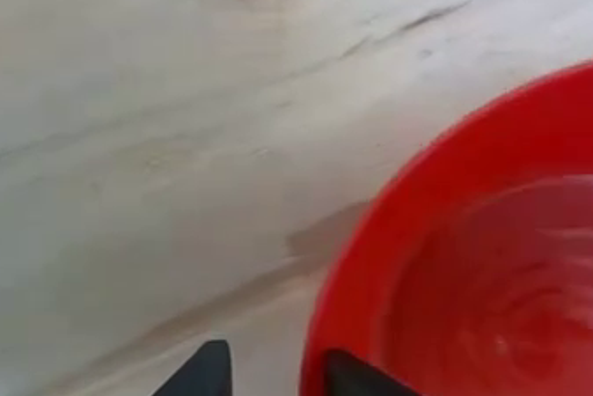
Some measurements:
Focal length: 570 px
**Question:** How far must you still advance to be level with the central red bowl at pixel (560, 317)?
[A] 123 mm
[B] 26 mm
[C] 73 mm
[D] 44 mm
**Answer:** B

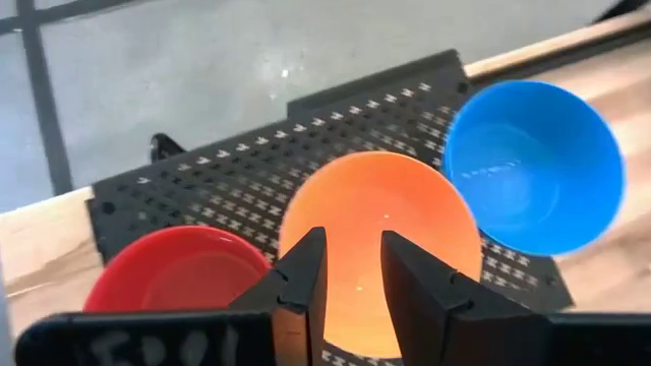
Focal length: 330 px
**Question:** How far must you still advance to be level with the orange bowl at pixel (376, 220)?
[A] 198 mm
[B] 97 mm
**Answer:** B

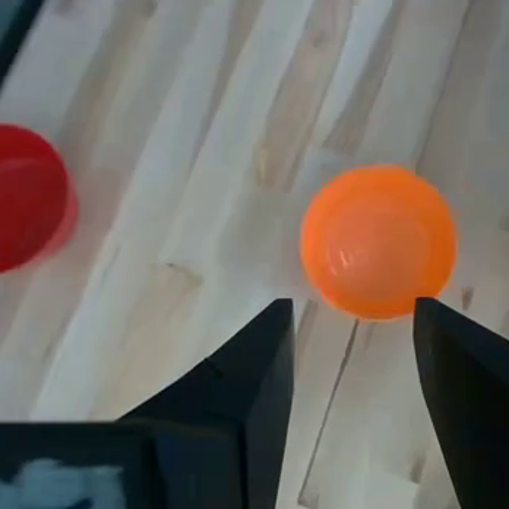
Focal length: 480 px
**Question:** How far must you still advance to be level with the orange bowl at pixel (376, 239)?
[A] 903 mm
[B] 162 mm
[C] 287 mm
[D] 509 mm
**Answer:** C

